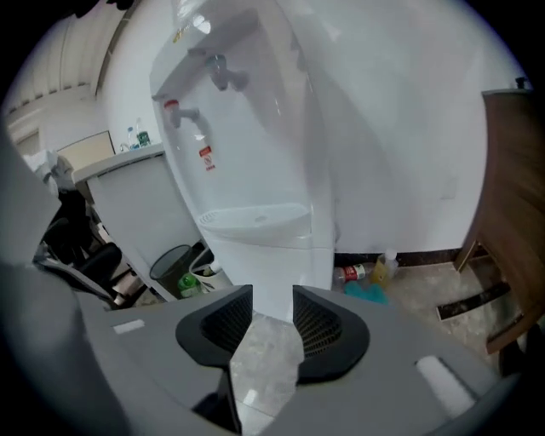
Between the point at x=189, y=166 and the point at x=318, y=209, the greater distance from the camera belongs to the point at x=189, y=166.
The camera sees the point at x=329, y=278 at a depth of 22 centimeters.
Between the point at x=301, y=215 and the point at x=318, y=314, the one that lies farther from the camera is the point at x=301, y=215.
From where the picture was taken, the point at x=347, y=300 is about 7 centimeters away.
The distance of the point at x=301, y=215 from the point at x=169, y=250 is about 73 centimeters.
The point at x=169, y=250 has a depth from the camera of 56 centimeters.
The point at x=318, y=314 and the point at x=189, y=166 sit about 30 centimeters from each other.
